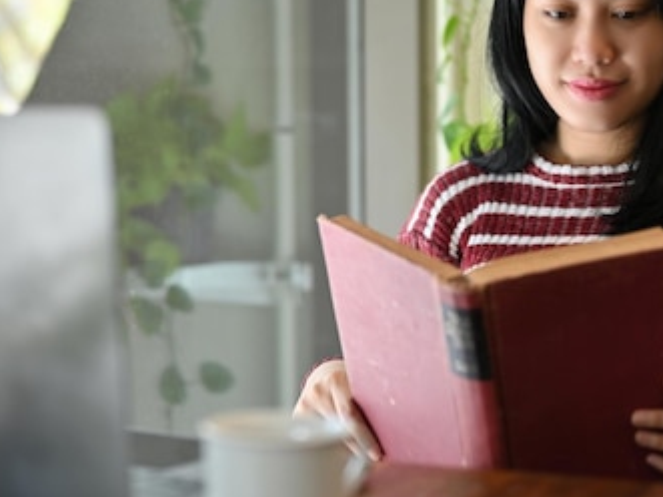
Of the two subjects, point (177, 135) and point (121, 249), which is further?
point (177, 135)

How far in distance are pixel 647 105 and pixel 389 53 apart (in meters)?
0.73

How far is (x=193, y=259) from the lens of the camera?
194 centimetres

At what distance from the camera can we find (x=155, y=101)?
1.92 meters

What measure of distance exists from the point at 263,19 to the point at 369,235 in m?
0.97

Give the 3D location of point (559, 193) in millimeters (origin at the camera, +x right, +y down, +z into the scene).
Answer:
(237, -57, 1606)

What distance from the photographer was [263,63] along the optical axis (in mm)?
2085

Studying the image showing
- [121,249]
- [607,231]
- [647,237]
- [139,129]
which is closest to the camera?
[121,249]

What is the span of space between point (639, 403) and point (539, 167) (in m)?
0.51

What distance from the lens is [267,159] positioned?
82.3 inches

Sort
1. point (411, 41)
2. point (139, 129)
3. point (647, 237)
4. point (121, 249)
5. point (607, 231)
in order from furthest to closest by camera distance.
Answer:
1. point (411, 41)
2. point (139, 129)
3. point (607, 231)
4. point (647, 237)
5. point (121, 249)

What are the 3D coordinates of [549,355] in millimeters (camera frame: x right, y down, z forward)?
(157, 77, 1113)

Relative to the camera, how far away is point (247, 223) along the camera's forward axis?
2.05m

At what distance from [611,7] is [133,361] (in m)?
0.68

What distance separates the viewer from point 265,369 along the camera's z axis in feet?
6.81

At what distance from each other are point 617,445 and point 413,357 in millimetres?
172

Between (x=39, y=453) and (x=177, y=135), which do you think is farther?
(x=177, y=135)

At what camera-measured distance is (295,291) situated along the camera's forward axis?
6.94 feet

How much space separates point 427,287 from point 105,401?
1.00ft

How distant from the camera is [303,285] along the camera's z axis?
2.12 m

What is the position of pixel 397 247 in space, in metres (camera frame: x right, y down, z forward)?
(0.05, 0.00, 1.14)

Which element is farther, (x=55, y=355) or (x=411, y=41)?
(x=411, y=41)

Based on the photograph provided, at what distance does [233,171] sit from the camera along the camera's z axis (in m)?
2.02
